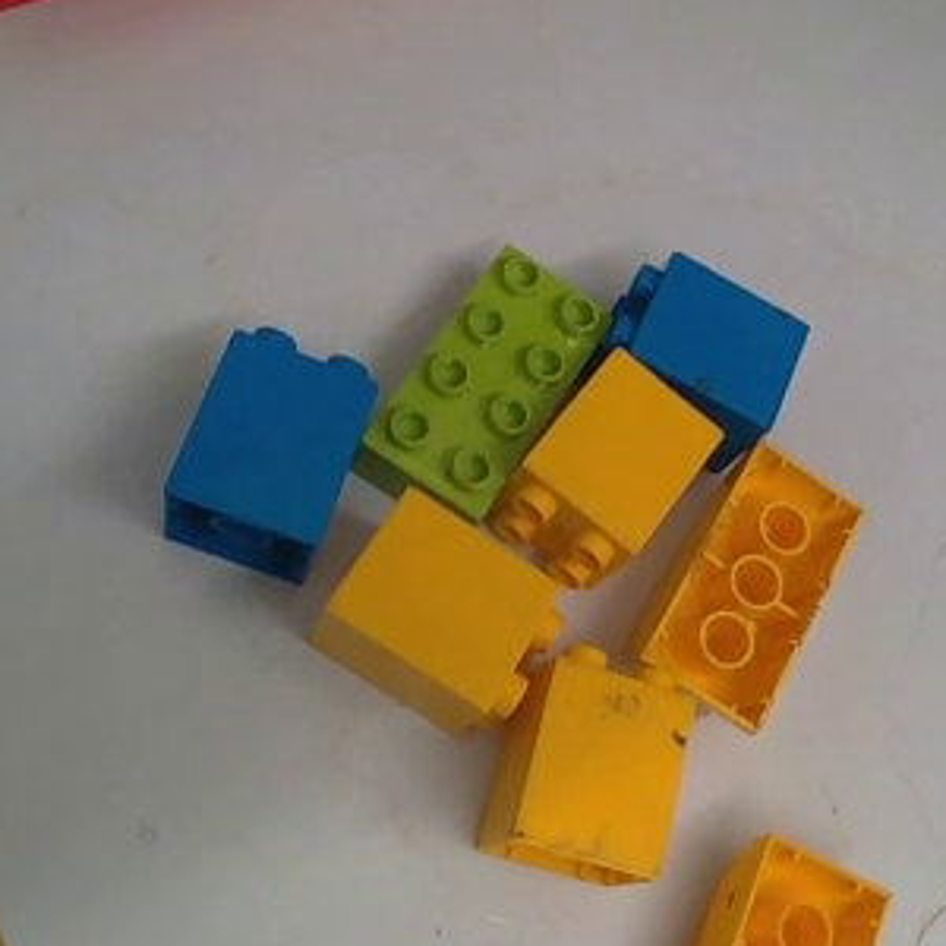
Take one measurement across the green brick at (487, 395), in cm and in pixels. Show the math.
Actual size ≈ 3.0 cm
Edge pixels: (427, 354), (539, 430)
Size in the image = sqrt((539 - 427)^2 + (430 - 354)^2) = 135 px
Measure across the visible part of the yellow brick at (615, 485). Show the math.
Actual size ≈ 3.1 cm
Edge pixels: (549, 433), (660, 521)
Size in the image = sqrt((660 - 549)^2 + (521 - 433)^2) = 142 px
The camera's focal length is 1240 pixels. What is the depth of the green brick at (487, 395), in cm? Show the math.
Distance from the camera = focal length * actual size / size in the image = 1240 * 3.0 / 135 = 27.6 cm
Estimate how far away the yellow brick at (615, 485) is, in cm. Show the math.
Distance from the camera = focal length * actual size / size in the image = 1240 * 3.1 / 142 = 27.1 cm
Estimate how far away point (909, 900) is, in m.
0.29
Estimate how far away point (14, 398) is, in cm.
26.4
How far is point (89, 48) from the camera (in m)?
0.30
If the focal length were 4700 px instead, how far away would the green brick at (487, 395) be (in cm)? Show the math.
Distance from the camera = focal length * actual size / size in the image = 4700 * 3.0 / 135 = 104.4 cm
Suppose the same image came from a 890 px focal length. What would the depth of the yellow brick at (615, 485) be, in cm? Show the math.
Distance from the camera = focal length * actual size / size in the image = 890 * 3.1 / 142 = 19.4 cm
